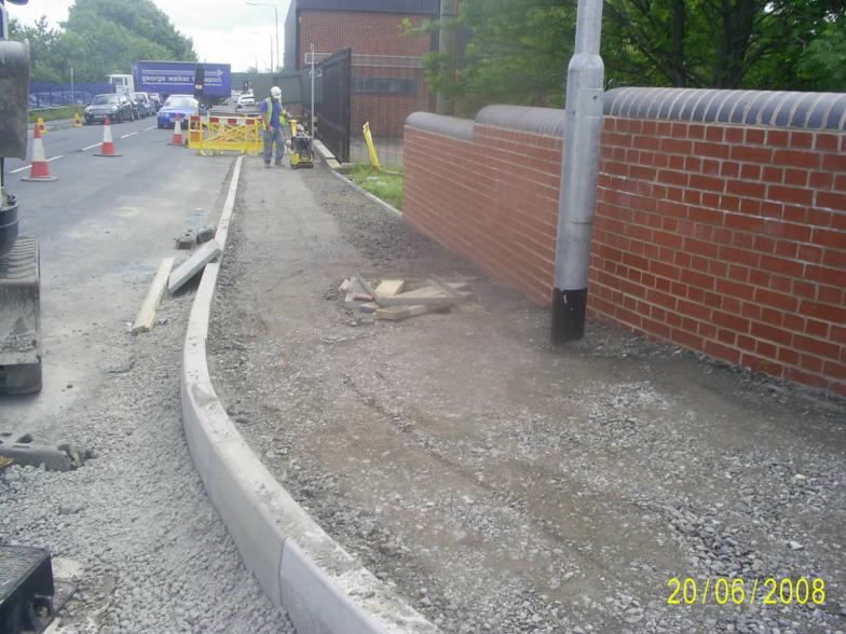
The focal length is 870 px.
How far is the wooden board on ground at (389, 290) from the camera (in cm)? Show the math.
Edges: (374, 289), (402, 289)
True size ≈ 24.3 cm
Size in pixels = 402 - 374 = 28 px
Depth = focal length × true size / size in pixels = 870 × 24.3 / 28 = 755.0 cm
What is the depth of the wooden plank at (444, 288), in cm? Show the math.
Edges: (431, 285), (462, 294)
True size ≈ 28.5 cm
Size in pixels = √((462 - 431)² + (294 - 285)²) = 32 px
Depth = focal length × true size / size in pixels = 870 × 28.5 / 32 = 774.8 cm
